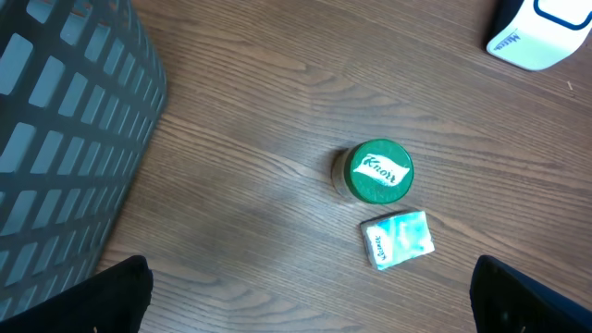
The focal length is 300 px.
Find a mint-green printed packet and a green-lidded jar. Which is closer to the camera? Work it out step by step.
Mint-green printed packet: pixel (398, 237), depth ≈ 35.0 cm
Green-lidded jar: pixel (373, 174), depth ≈ 29.4 cm
Comparison: 29.4 < 35.0
Closer to the camera: green-lidded jar
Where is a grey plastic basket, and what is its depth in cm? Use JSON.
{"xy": [83, 77], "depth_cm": 17.8}
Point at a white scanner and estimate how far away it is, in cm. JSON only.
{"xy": [541, 27], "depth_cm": 35.2}
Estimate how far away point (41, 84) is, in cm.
14.8
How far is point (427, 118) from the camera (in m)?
0.395
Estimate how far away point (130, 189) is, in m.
0.353
